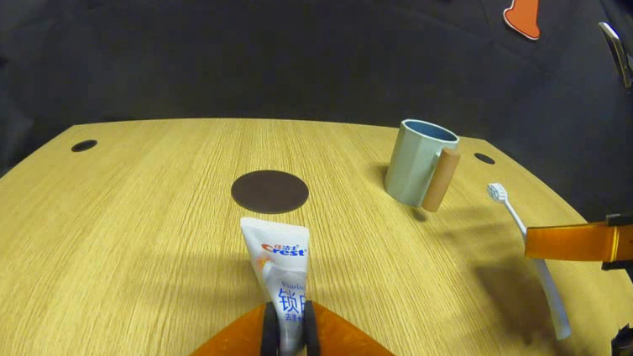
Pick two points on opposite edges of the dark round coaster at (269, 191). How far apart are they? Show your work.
Physical size ≈ 9.8 cm
Edges: (231, 192), (308, 192)
Size in pixels = 308 - 231 = 77 px
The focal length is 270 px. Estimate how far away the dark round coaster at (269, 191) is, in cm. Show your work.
Depth = focal length × physical size / size in pixels = 270 × 9.8 / 77 = 34.4 cm
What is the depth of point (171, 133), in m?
0.48
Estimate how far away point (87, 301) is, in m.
0.17
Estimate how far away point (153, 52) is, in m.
0.42
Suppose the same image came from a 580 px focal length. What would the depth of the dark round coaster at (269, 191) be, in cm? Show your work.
Depth = focal length × physical size / size in pixels = 580 × 9.8 / 77 = 73.8 cm
